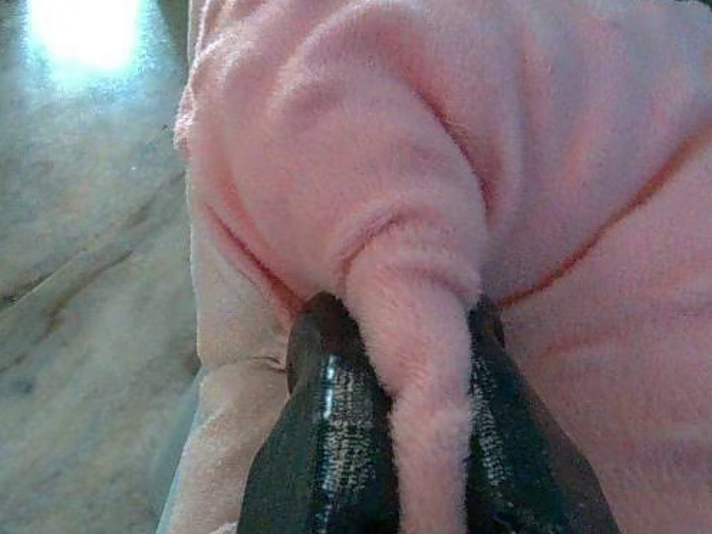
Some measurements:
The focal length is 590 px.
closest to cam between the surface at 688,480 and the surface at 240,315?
The surface at 688,480
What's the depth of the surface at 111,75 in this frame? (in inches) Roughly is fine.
Around 26 in
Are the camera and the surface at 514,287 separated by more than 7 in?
No
